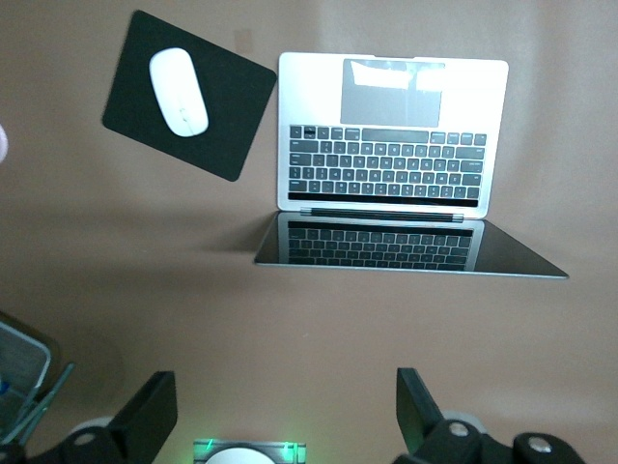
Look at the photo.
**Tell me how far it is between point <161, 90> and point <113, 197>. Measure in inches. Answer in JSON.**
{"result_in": 6.9}

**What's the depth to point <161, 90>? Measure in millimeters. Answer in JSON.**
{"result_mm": 491}

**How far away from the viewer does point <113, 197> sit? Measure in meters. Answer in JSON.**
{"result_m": 0.550}

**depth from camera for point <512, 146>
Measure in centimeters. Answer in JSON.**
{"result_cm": 52.0}

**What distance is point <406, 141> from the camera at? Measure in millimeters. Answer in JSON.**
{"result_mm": 516}

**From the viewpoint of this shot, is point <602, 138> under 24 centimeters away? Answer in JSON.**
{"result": false}

